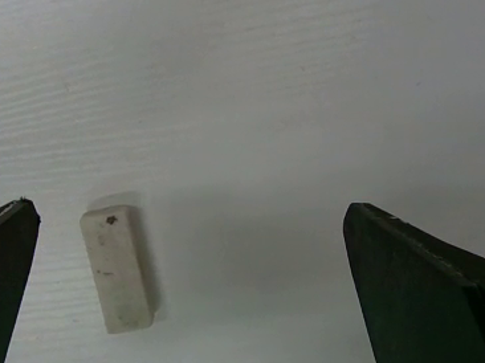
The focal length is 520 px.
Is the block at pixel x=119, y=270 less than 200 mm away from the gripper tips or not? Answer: yes
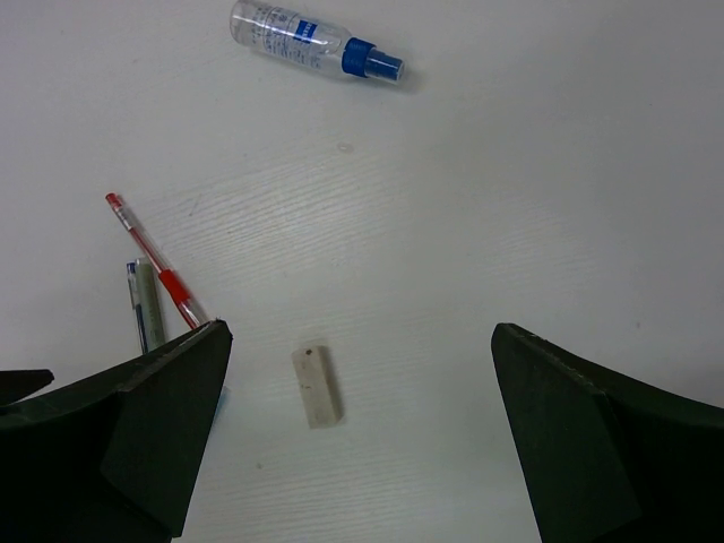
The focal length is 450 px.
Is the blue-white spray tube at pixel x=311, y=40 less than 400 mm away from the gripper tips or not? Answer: yes
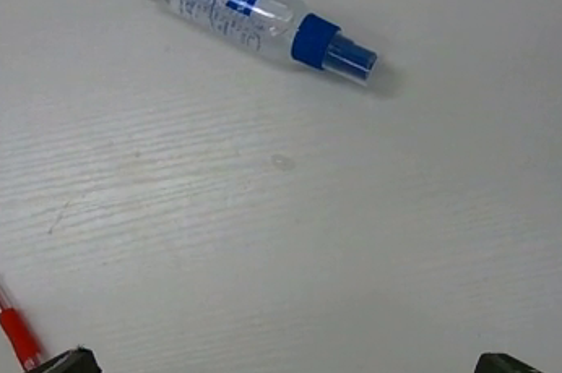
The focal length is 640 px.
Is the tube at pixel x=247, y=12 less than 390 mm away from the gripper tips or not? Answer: yes
